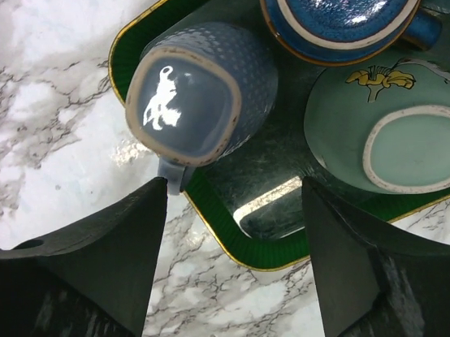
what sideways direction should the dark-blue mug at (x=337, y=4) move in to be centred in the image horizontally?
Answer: left
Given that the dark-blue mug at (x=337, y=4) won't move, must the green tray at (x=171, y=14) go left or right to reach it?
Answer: right
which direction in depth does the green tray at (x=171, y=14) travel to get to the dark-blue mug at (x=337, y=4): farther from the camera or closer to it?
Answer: closer
